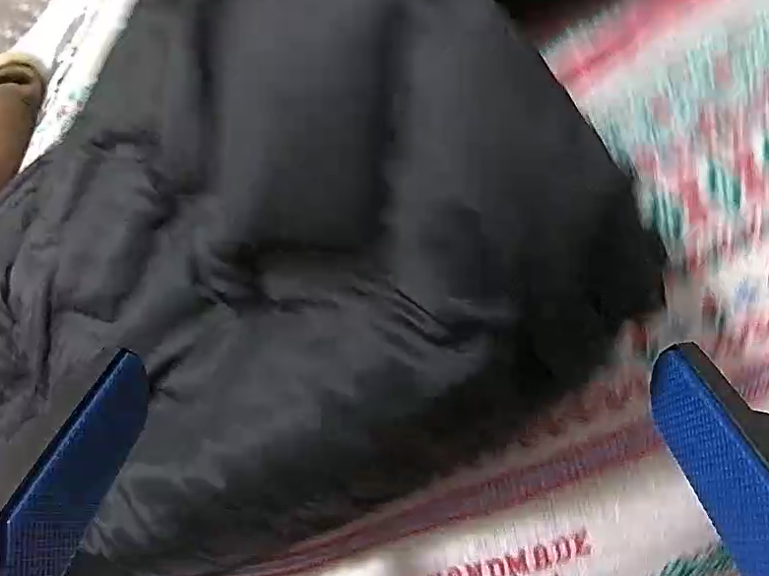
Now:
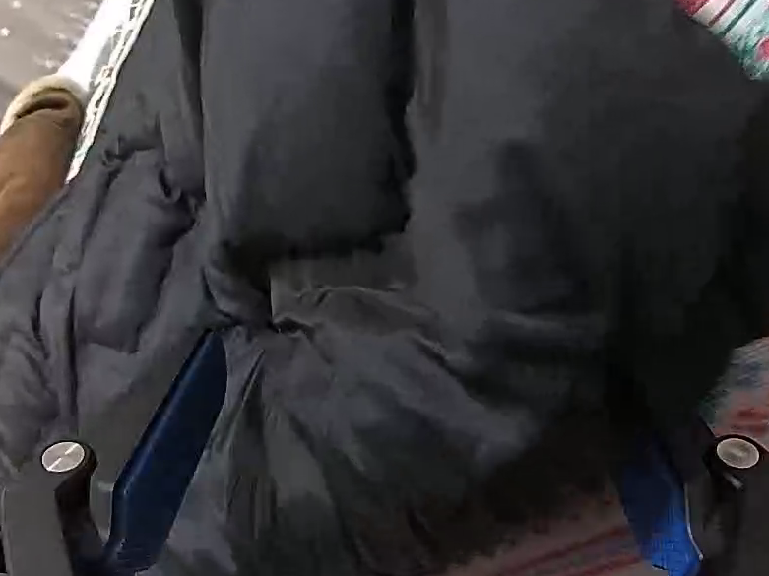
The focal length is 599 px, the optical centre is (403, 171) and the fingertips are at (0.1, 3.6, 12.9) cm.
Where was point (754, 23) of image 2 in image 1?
[650, 83]
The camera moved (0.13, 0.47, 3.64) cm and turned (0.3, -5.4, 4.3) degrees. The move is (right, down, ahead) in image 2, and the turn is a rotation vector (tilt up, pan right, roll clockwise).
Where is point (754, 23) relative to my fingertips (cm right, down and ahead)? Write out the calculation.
In image 1: (650, 83)
Lens distortion: too large to triangulate
Estimated depth ≈ 12.9 cm
Right of the camera ≈ 8.8 cm
Down from the camera ≈ -3.7 cm
From the fingertips = (right, down, depth) - fingertips = (8.8, -3.7, 12.9) - (0.1, 3.6, 12.9) = (8.7, -7.3, 0.0) cm
Between the fingers? no
